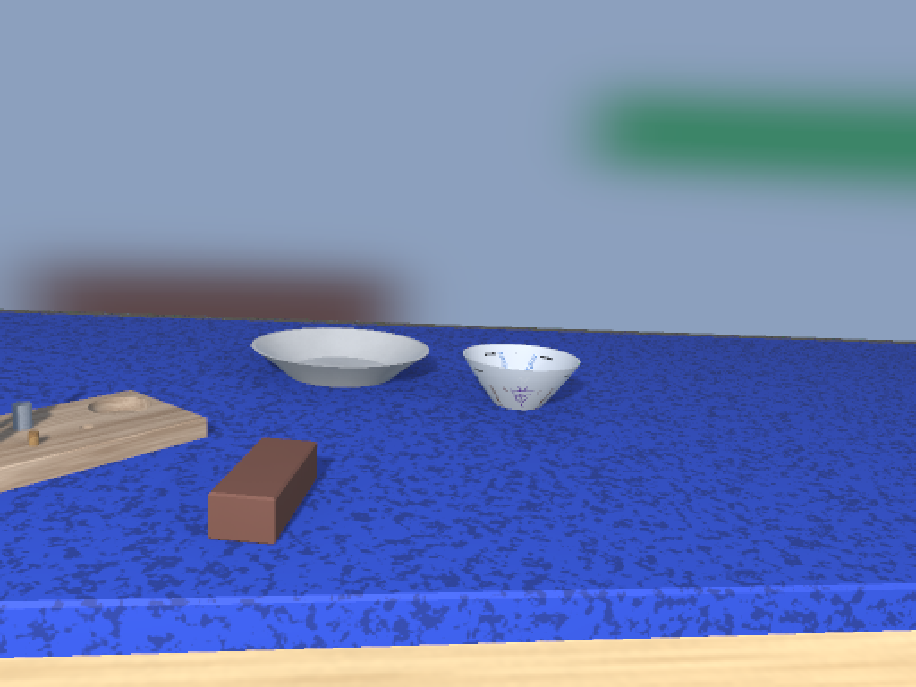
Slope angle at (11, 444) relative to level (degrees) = 0
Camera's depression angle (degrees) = 12
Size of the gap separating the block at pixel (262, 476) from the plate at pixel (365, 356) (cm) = 15.3
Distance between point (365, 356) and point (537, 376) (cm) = 19.0
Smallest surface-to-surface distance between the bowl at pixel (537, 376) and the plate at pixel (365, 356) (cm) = 3.9
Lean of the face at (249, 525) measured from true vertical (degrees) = 0
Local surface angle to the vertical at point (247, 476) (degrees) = 90
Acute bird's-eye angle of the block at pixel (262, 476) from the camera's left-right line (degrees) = 86
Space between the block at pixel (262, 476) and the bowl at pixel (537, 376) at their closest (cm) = 16.7
